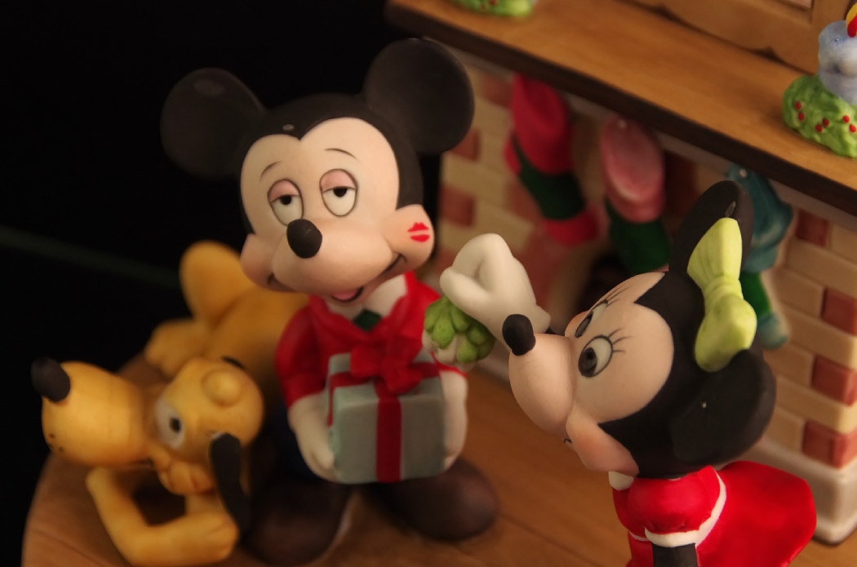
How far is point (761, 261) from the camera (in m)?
0.540
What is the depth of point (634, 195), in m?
0.548
